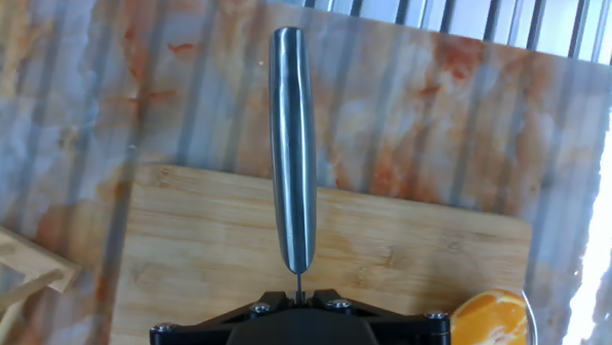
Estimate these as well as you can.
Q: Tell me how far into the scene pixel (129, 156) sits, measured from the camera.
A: Estimated at 15.4 in.
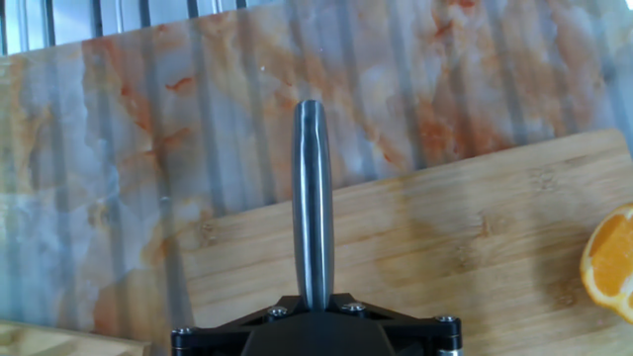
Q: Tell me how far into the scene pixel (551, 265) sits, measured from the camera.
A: Estimated at 12.5 in.
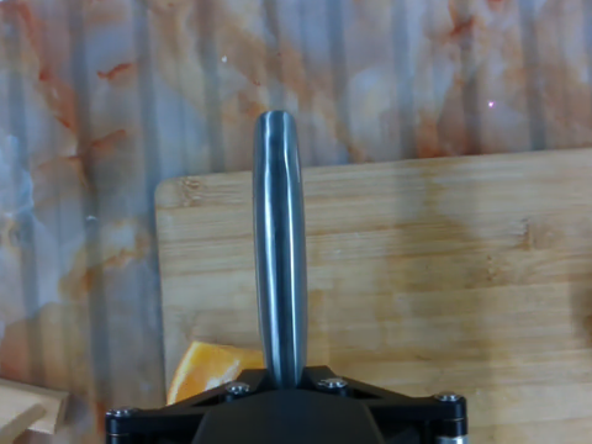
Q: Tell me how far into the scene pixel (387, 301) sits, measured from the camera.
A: Estimated at 13.0 in.
